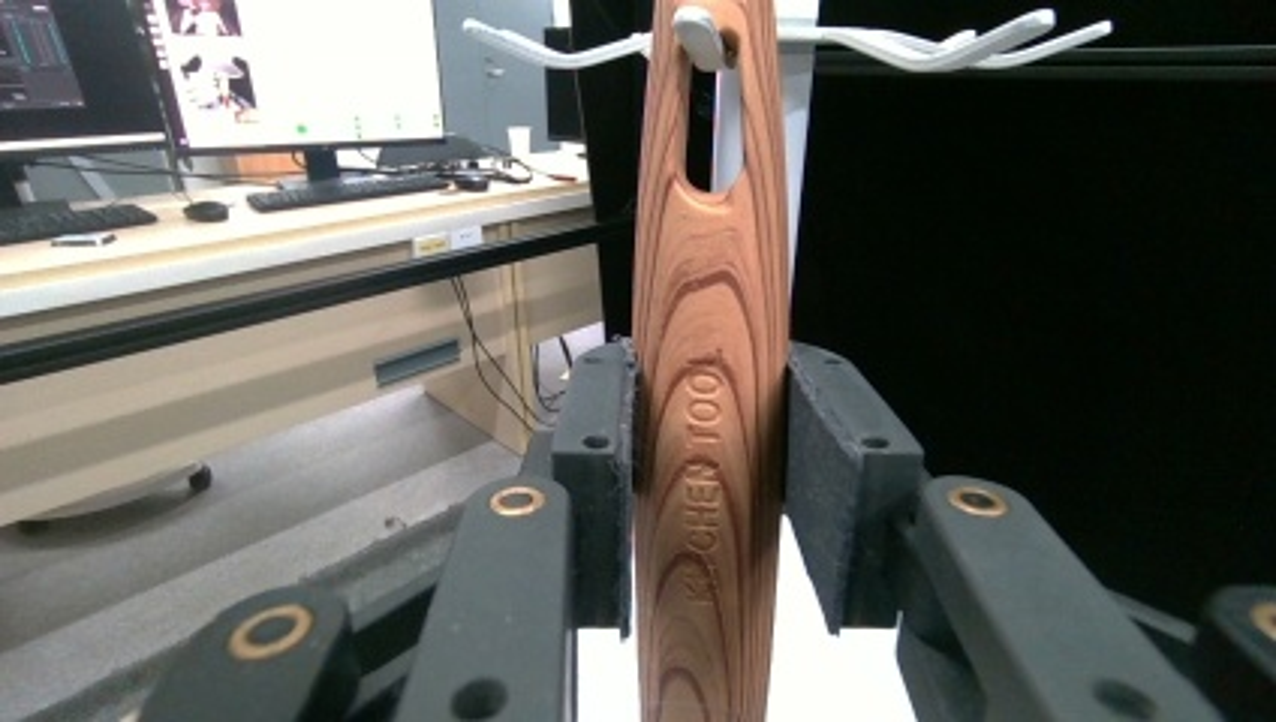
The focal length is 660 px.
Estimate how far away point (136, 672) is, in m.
1.180
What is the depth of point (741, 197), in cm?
9.4
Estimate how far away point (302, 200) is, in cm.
141.1
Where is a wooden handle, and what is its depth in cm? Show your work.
Location: (711, 263)
Edge pixels: (639, 361), (783, 361)
Size in the image = 783 - 639 = 144 px
Actual size ≈ 2.2 cm
Distance from the camera = focal length · actual size / size in the image = 660 · 2.2 / 144 = 10.1 cm
